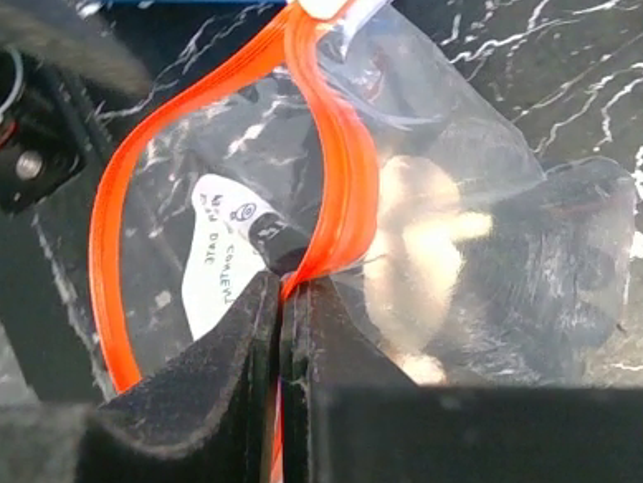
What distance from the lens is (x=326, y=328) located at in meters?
0.106

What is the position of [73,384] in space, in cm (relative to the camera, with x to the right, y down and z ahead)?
(-16.2, 9.3, 47.5)

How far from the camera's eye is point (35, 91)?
1.700 ft

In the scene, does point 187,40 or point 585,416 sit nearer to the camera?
point 585,416

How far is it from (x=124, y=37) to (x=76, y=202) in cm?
12.6

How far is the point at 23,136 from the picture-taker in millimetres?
517

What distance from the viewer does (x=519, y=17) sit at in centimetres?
44.6

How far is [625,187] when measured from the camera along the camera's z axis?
410 mm

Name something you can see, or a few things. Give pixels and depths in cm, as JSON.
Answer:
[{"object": "red-orange zipper", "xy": [344, 151], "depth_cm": 11.4}]

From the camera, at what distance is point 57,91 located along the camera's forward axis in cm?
52.0

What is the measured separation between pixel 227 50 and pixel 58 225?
6.69 inches

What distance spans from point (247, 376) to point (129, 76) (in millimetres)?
142

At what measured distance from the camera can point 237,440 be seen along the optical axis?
8.6 cm

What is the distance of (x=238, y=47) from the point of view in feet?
1.615

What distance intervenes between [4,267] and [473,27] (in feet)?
1.184

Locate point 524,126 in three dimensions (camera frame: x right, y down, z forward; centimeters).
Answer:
(12.4, -7.0, 43.3)
